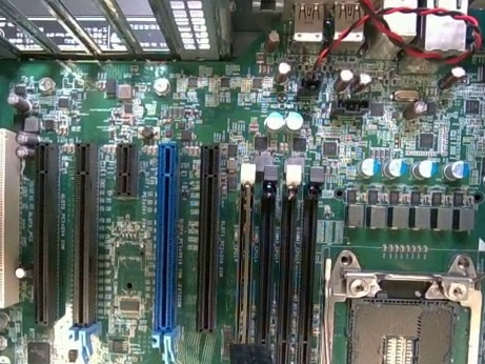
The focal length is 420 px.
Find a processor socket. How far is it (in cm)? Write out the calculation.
Position in the image: (401, 350)
Edge pixels: (321, 338), (481, 342)
Apparent size = √((481 - 321)² + (342 - 338)²) = 160 px
Real size ≈ 7.9 cm
Depth = focal length · real size / apparent size = 420 · 7.9 / 160 = 20.7 cm
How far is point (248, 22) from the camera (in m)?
0.190
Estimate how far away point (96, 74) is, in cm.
20.3
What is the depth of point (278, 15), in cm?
18.3
